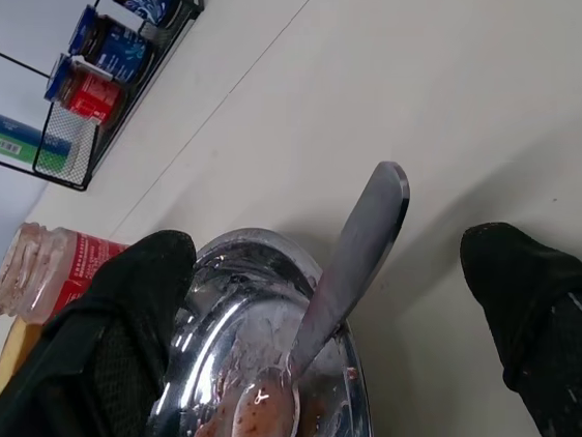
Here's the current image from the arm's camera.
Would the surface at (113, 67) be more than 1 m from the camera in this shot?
No
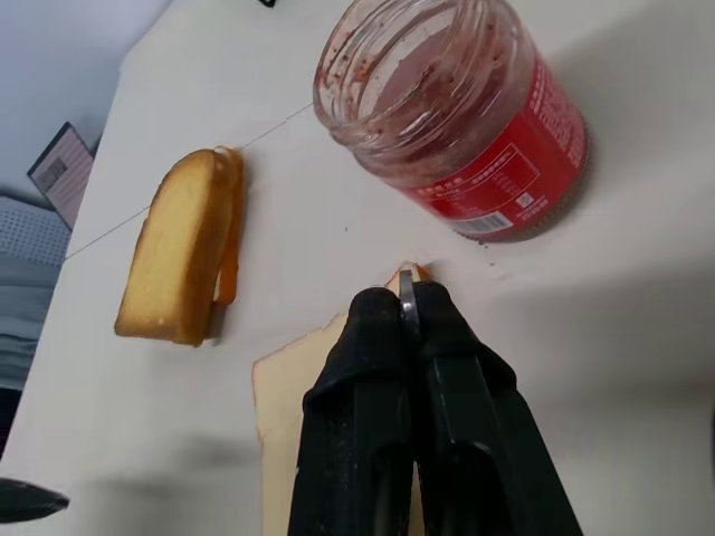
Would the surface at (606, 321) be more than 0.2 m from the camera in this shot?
No
